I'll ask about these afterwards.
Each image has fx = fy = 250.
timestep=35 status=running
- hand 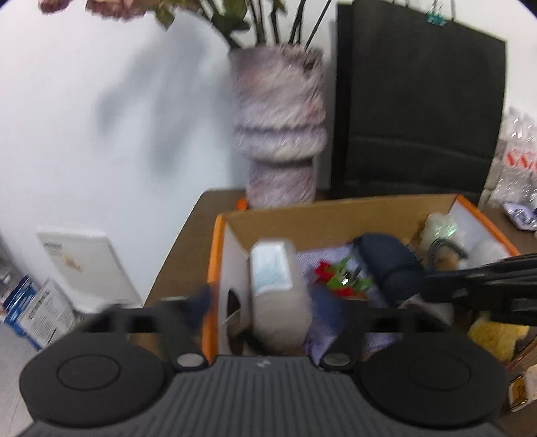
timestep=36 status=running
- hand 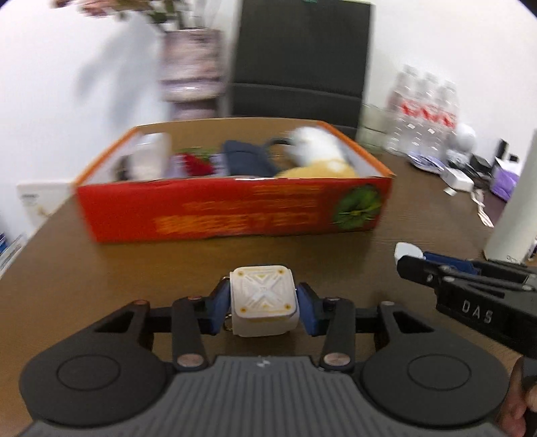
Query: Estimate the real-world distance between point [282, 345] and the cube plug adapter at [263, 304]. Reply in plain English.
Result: Just about 5.3cm.
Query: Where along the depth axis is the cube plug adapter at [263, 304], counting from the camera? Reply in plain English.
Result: It's roughly 13.1cm from the lens.
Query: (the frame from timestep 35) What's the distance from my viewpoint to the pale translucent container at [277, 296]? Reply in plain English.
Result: Depth: 18.1cm.
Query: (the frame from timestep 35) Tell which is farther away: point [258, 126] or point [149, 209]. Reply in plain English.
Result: Probably point [149, 209].
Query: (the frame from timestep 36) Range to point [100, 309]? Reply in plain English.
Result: The depth is 16.7cm.
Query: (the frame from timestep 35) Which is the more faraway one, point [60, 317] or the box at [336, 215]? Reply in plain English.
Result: Point [60, 317] is further away.
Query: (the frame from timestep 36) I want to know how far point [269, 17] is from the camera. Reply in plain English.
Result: It's about 33.5cm away.
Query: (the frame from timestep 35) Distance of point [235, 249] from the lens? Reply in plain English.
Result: Depth: 25.9cm.
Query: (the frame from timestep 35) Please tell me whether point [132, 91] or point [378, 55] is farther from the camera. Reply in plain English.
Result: Point [132, 91] is more distant.
